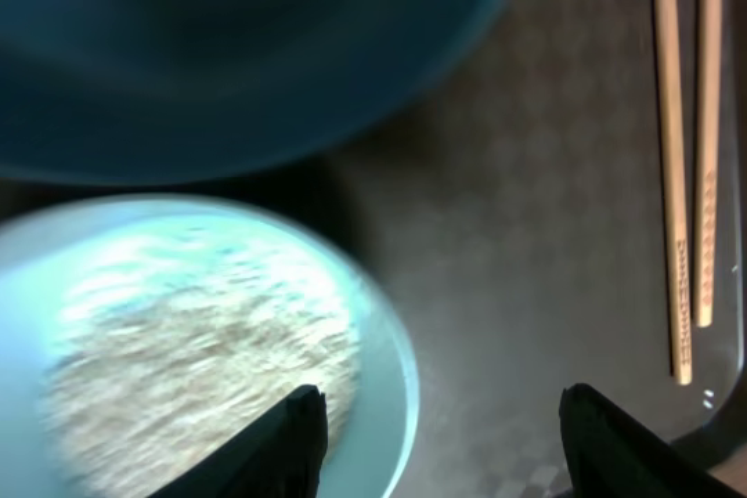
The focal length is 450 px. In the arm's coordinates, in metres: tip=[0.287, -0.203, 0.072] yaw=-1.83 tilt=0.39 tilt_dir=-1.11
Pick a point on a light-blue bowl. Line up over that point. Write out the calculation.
Light-blue bowl: at (44, 242)
Where the gripper would land: (384, 315)
Error right in the picture ≈ -0.095 m
Error up in the picture ≈ 0.029 m
Picture right, in the arm's axes = (cos(yaw), sin(yaw)) = (cos(-1.83), sin(-1.83)) = (-0.256, -0.967)
Picture up, in the arm's axes = (-sin(yaw), cos(yaw)) = (0.967, -0.256)
Move = error right × picture right + error up × picture up = -0.095 × (-0.256, -0.967) + 0.029 × (0.967, -0.256) = (0.052, 0.084) m
New position = tip + move = (0.287, -0.203) + (0.052, 0.084) = (0.339, -0.119) m
Length of the move = √(0.052² + 0.084²) = 0.099 m
Lined up before the move (within 0.02 m)? 0.099 ≥ 0.02, so no
